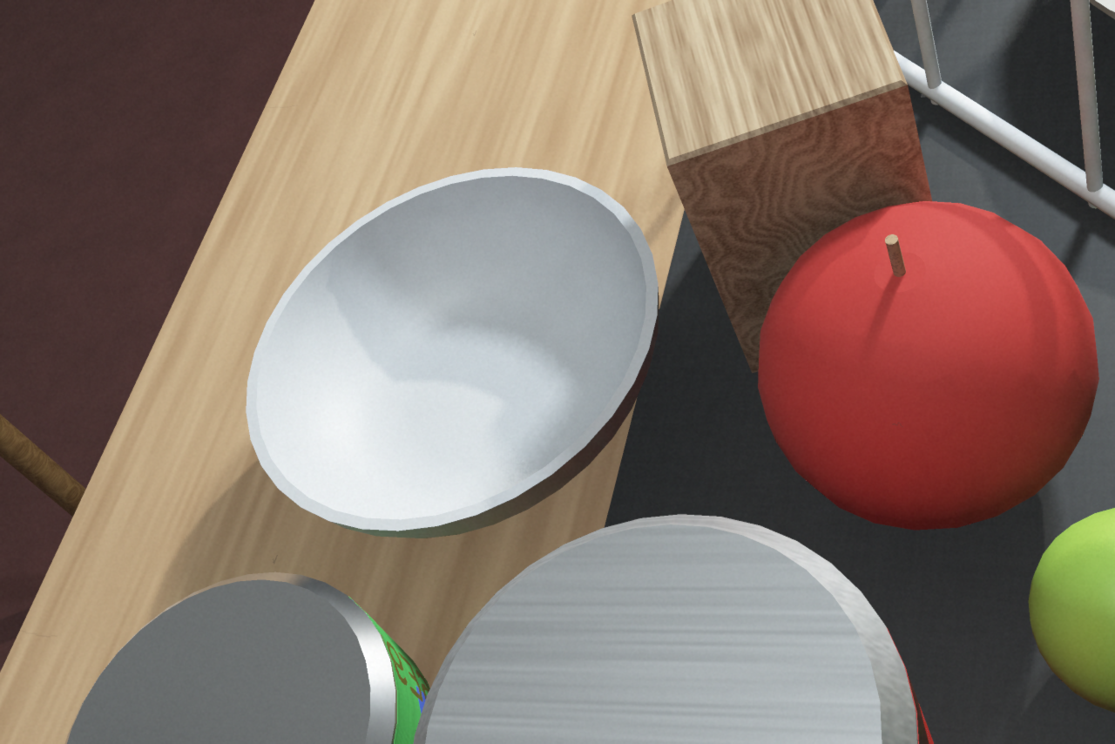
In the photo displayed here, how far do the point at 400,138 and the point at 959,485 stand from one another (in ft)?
0.81

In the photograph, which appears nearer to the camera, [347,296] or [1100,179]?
[1100,179]

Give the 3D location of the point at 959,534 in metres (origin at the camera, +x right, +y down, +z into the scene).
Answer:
(0.090, 0.036, 0.322)

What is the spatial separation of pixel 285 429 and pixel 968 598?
0.18 m

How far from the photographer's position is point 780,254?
0.33m

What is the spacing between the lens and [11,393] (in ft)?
5.74

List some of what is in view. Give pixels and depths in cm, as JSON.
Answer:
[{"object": "bowl", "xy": [456, 354], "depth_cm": 40.0}]

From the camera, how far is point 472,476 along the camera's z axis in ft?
1.22

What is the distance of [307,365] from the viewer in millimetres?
395

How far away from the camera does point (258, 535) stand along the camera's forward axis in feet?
1.29

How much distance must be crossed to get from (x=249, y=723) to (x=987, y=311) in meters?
0.18

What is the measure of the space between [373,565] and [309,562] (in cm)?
1.9

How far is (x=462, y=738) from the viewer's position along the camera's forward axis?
0.21m

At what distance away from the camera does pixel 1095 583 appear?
0.27 m

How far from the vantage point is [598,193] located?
377mm

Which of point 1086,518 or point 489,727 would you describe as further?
point 1086,518

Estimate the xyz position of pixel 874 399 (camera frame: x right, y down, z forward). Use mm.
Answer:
(62, 5, 282)
